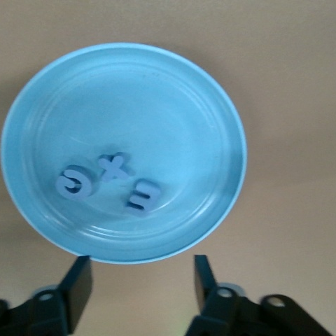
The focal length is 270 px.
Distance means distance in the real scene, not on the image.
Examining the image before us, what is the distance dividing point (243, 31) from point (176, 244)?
19.3 cm

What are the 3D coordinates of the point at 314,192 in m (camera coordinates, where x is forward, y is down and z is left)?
(0.276, 0.024, -0.148)

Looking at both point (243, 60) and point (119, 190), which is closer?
point (243, 60)

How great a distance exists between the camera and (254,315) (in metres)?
0.106

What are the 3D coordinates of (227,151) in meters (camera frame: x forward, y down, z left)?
(0.231, -0.014, -0.050)

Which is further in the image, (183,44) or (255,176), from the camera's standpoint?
(255,176)

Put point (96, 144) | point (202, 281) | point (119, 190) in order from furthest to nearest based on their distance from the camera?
point (119, 190), point (96, 144), point (202, 281)

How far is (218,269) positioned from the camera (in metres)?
0.310

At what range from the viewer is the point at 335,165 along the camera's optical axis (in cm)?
26.5

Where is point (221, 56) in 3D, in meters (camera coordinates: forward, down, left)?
(0.211, -0.087, -0.041)

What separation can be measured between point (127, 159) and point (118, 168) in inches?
0.43

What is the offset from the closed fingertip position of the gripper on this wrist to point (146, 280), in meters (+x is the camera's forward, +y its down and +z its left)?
(0.144, 0.068, 0.009)

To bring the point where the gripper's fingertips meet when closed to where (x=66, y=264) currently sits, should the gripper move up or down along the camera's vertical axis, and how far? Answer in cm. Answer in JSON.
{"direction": "down", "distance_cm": 4.4}

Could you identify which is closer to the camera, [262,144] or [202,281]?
[202,281]

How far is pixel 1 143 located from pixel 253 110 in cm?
20.2

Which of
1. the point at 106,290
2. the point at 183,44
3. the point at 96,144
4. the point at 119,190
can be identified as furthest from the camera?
the point at 106,290

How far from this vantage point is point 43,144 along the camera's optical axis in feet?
0.715

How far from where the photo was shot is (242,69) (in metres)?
0.217

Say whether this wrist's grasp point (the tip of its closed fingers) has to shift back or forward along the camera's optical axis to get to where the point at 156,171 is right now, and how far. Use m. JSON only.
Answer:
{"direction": "forward", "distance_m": 0.080}

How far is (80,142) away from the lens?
22.4 centimetres

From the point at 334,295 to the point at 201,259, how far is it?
30.8 centimetres

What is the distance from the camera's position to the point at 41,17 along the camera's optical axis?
18.7 cm

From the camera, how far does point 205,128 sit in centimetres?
22.7

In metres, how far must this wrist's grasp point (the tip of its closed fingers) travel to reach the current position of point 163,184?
0.098

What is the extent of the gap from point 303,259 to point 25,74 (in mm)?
340

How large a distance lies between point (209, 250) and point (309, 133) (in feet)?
0.505

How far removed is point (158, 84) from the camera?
208 mm
